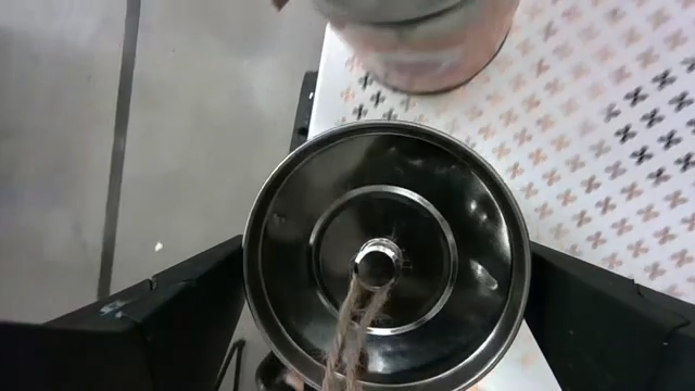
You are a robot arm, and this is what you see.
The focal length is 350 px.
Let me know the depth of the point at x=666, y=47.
15.1 centimetres

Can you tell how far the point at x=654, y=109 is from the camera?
15.3 centimetres

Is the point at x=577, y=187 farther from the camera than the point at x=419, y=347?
yes

